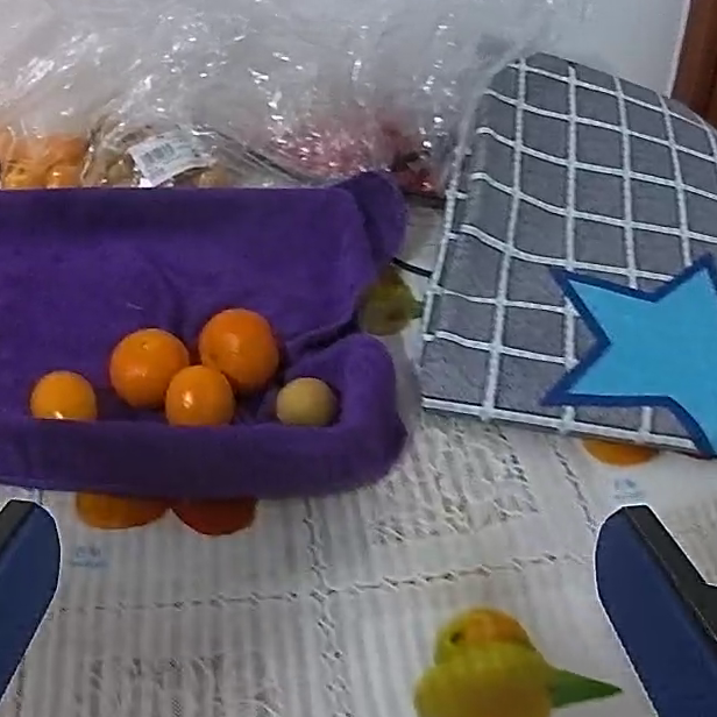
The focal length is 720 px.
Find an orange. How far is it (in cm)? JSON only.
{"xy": [142, 364], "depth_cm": 33.2}
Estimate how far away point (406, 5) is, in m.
0.421
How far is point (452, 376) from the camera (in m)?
0.342
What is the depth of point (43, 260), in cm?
44.6
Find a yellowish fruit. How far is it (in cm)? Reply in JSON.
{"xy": [485, 701], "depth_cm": 23.4}
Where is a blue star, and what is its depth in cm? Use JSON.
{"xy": [673, 348], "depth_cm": 35.7}
